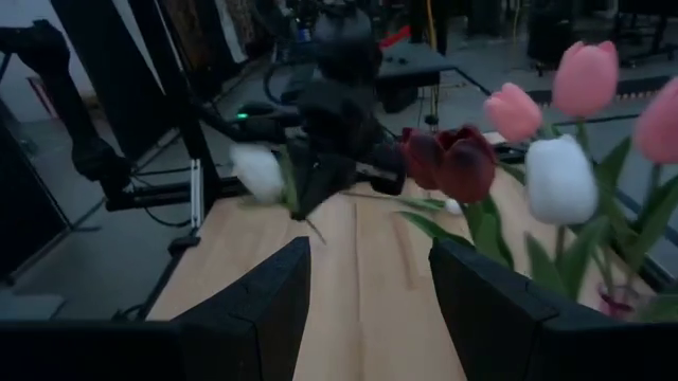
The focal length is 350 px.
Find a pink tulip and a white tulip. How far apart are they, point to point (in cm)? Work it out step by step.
Pink tulip: at (585, 84), depth: about 21.7 cm
White tulip: at (561, 179), depth: about 17.0 cm
Difference in the image plane: about 7.7 cm
Depth difference = 21.7 - 17.0 = 4.7 cm
Total distance = sqrt(difference in the image plane^2 + depth difference^2) = sqrt(7.7^2 + 4.7^2) = 9.0 cm
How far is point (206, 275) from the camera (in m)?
0.595
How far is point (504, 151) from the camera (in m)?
0.786
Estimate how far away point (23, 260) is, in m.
2.116
